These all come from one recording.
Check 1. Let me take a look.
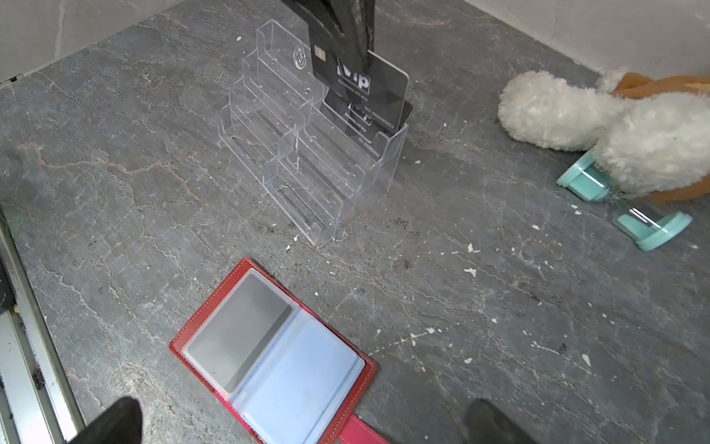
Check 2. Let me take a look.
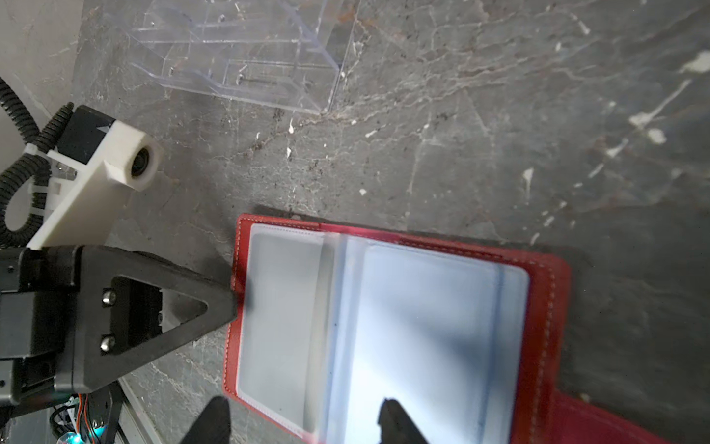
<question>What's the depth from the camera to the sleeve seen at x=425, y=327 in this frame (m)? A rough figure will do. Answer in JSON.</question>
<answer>{"result_m": 0.13}</answer>
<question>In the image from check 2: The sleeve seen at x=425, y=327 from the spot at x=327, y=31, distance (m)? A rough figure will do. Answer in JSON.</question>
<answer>{"result_m": 0.15}</answer>
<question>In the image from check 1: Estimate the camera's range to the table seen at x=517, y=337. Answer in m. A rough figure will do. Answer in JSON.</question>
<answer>{"result_m": 0.32}</answer>
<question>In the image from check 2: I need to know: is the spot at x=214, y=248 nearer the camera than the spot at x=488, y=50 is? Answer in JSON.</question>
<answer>{"result": false}</answer>
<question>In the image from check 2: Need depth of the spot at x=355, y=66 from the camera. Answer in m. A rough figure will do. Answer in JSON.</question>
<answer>{"result_m": 0.17}</answer>
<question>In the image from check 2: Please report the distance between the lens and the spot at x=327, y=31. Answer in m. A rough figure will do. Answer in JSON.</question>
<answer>{"result_m": 0.18}</answer>
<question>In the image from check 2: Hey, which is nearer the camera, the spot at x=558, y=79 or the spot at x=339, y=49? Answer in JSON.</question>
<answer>{"result": "spot at x=558, y=79"}</answer>
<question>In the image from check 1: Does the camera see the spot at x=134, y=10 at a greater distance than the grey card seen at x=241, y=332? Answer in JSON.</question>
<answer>{"result": true}</answer>
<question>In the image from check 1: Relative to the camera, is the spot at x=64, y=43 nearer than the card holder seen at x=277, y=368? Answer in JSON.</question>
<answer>{"result": false}</answer>
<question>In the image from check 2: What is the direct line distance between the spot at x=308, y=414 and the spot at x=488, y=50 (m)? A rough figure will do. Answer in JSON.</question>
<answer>{"result_m": 0.17}</answer>
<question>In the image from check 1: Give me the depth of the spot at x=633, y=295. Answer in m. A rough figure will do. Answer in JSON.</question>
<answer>{"result_m": 0.36}</answer>
